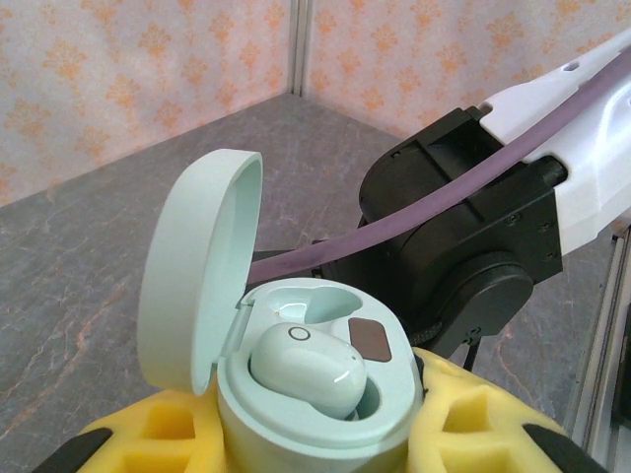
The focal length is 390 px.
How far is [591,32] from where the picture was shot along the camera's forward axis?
56.6 centimetres

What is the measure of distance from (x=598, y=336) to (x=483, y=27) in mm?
509

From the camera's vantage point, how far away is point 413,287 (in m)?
0.15

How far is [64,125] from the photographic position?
1.848ft

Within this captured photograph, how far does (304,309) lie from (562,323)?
0.48 metres

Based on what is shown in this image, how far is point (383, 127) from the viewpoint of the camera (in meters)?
0.86

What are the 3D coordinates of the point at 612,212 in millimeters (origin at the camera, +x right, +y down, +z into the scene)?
(119, -10, 152)

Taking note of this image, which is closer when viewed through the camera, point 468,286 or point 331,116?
point 468,286

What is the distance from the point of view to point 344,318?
0.10 m

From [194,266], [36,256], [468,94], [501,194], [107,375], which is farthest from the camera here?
[468,94]

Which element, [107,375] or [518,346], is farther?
[518,346]

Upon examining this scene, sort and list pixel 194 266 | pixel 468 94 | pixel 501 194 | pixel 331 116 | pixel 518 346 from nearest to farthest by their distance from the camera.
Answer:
1. pixel 194 266
2. pixel 501 194
3. pixel 518 346
4. pixel 468 94
5. pixel 331 116

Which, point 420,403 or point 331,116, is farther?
point 331,116

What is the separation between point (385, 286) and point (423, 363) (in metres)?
0.10

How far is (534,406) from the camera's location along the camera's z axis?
0.39 metres

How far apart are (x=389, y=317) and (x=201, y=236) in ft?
0.17

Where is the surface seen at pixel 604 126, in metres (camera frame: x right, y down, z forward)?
(0.103, -0.039, 0.135)

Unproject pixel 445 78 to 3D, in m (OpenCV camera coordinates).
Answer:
(0.252, -0.299, 0.724)

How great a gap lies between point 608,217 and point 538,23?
0.60 meters

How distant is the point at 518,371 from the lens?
0.41 metres

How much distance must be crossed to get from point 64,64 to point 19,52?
0.174 ft

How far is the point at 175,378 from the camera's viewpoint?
0.227 feet

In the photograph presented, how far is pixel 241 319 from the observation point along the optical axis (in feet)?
0.30
